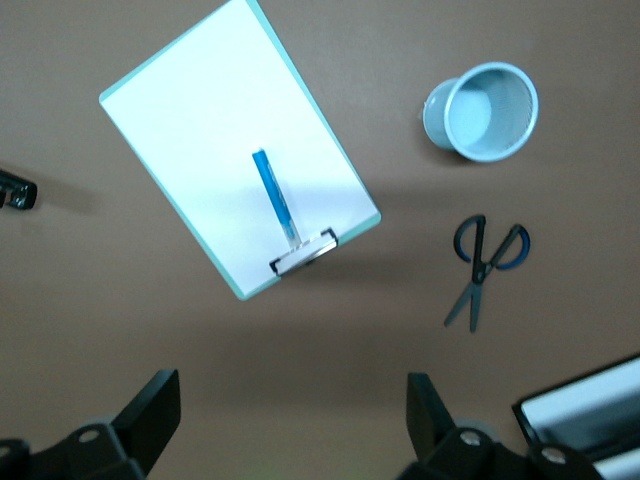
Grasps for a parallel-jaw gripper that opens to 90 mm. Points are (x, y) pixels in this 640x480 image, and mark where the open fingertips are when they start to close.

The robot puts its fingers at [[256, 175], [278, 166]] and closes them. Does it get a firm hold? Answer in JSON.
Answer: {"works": true}

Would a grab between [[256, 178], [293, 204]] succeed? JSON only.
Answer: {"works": false, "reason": "slips"}

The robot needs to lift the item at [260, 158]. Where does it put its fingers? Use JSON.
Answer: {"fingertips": [[260, 199], [289, 188]]}

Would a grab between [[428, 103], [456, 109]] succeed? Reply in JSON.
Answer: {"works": true}

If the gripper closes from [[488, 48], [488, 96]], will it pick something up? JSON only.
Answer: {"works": true}

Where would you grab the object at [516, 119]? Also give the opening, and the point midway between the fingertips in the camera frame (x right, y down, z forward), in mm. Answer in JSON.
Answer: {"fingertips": [[447, 70], [457, 103]], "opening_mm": 33, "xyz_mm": [131, -156, 389]}

